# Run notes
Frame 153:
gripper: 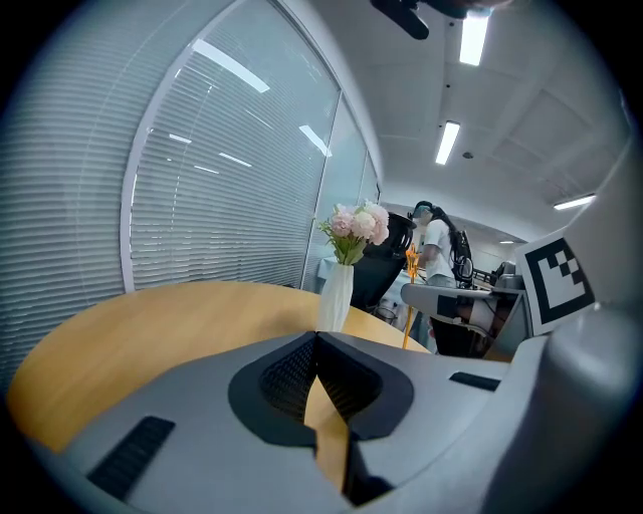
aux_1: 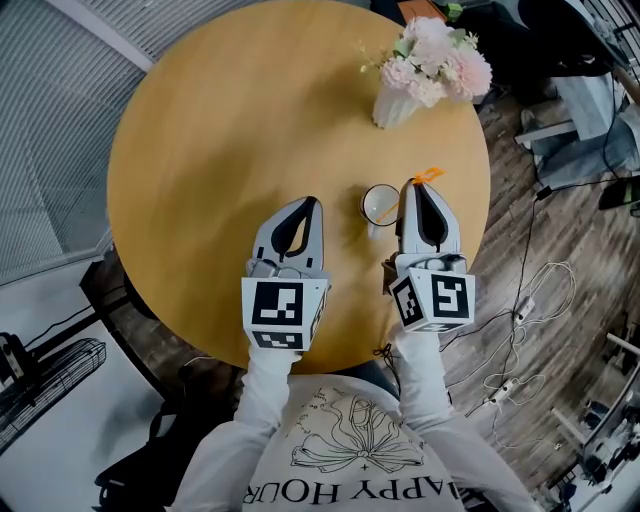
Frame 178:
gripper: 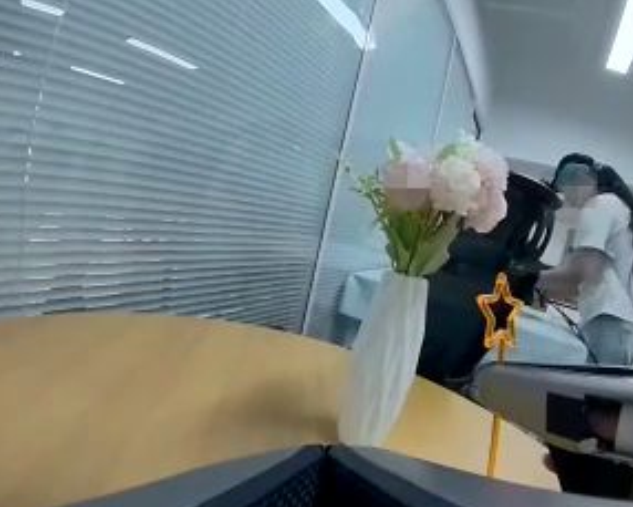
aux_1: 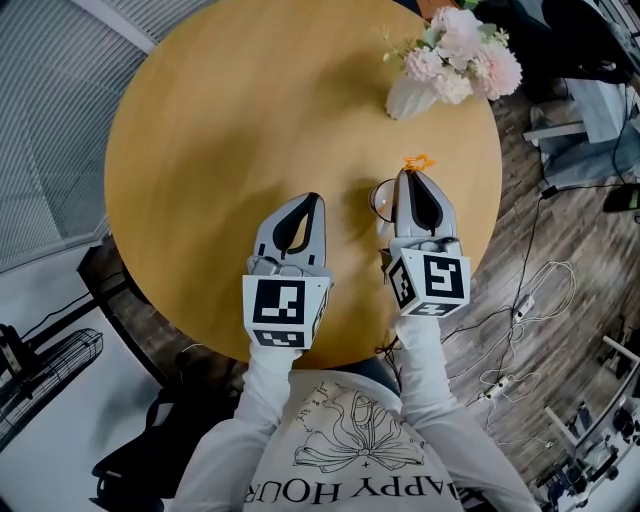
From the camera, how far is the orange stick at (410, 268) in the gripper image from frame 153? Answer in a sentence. That's 18 cm.
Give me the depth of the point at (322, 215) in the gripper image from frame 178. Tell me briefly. Maybe 121 cm.
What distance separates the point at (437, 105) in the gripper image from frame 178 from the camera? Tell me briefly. Maybe 199 cm.
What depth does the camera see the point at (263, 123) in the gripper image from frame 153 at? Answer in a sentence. The point at (263, 123) in the gripper image from frame 153 sits about 58 cm away.
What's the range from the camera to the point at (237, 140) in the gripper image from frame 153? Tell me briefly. 51 cm or so.
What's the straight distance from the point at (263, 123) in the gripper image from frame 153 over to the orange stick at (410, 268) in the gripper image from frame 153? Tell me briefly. Approximately 87 cm.
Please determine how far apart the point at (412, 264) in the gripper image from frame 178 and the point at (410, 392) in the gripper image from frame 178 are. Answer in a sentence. That's roughly 31 cm.
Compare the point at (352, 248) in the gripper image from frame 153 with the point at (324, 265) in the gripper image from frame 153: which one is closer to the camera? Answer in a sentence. The point at (352, 248) in the gripper image from frame 153 is nearer the lens.
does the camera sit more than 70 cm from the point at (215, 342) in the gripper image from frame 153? no
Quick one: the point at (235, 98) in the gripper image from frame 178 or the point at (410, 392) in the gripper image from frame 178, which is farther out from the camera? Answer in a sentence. The point at (235, 98) in the gripper image from frame 178 is further away.
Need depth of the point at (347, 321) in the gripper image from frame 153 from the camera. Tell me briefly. 50 cm, roughly.
